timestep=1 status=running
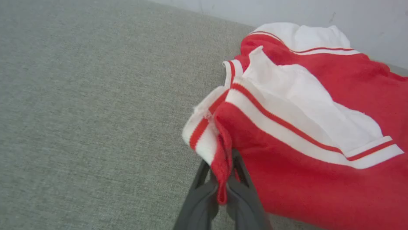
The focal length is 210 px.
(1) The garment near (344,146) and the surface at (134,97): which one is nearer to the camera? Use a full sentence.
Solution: Between the garment near (344,146) and the surface at (134,97), the one closer to the camera is the garment near (344,146).
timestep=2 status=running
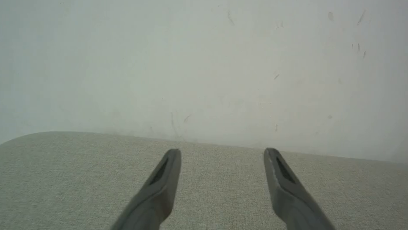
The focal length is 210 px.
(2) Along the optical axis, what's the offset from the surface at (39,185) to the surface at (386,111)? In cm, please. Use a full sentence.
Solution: Compared with the surface at (39,185), the surface at (386,111) is farther from the lens by 17.6 centimetres.
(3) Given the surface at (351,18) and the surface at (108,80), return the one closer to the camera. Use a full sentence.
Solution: Looking at the surface at (351,18) and the surface at (108,80), what sits nearer the lens is the surface at (351,18).
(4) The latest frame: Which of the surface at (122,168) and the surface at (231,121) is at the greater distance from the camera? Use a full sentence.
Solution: Of the surface at (122,168) and the surface at (231,121), the one with the larger depth is the surface at (231,121).
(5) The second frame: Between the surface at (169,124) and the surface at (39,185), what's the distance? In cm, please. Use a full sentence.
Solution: Taking depth into account, the surface at (169,124) and the surface at (39,185) are 29.8 centimetres apart.
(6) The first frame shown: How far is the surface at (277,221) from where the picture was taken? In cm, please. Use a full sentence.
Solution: The surface at (277,221) appears at a camera distance of 13.4 centimetres.
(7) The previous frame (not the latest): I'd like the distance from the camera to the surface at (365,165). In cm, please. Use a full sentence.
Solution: The camera's distance to the surface at (365,165) comes out to 14.7 centimetres.
